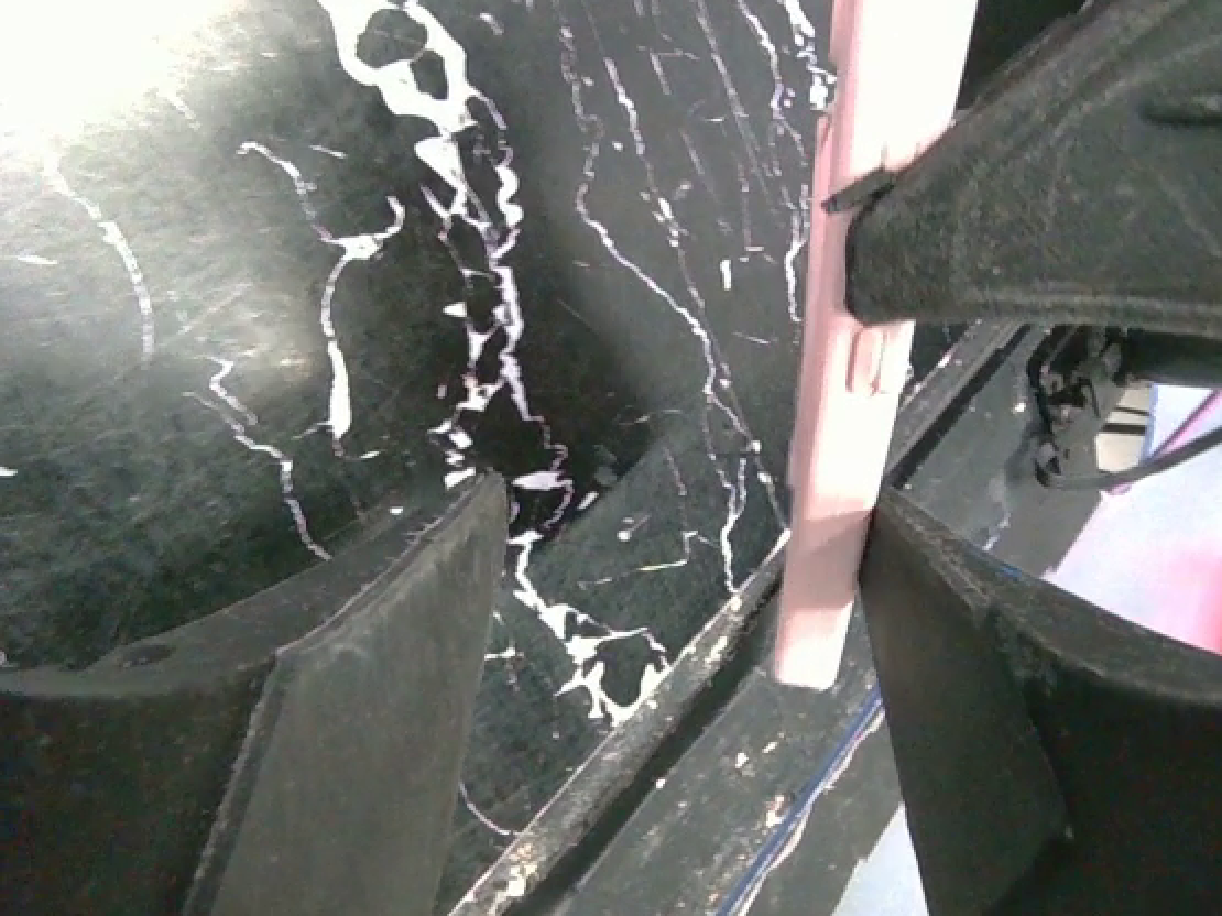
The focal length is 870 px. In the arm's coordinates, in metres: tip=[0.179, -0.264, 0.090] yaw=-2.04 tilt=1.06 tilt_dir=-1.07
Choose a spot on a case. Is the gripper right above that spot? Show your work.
Case: pixel (848, 410)
Going straight down, the gripper lands at: (677, 499)
Offset right in the picture ≈ -0.007 m (as if seen from straight overhead; perspective puts the point's pixel right of the landing spot)
Offset up in the picture ≈ 0.019 m
Picture right, in the arm's axes = (cos(yaw), sin(yaw)) = (cos(-2.04), sin(-2.04)) = (-0.452, -0.892)
Picture up, in the arm's axes = (-sin(yaw), cos(yaw)) = (0.892, -0.452)
Move = offset right × picture right + offset up × picture up = -0.007 × (-0.452, -0.892) + 0.019 × (0.892, -0.452) = (0.020, -0.002) m
New position = tip + move = (0.179, -0.264) + (0.020, -0.002) = (0.199, -0.266) m
Distance to move = √(0.020² + (-0.002)²) = 0.02010 m
Lined up (within 0.02 m)? 0.02010 ≥ 0.02, so no
